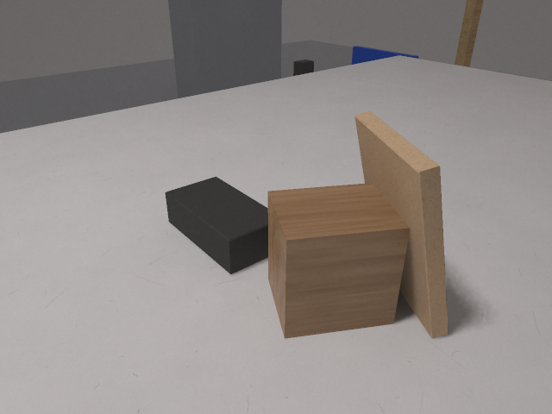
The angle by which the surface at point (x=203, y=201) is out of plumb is 90 degrees.
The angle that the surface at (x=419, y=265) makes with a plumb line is 14 degrees.
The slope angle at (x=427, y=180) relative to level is 90 degrees.
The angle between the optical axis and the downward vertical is 61 degrees.
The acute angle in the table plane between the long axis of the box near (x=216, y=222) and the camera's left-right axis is 51 degrees.
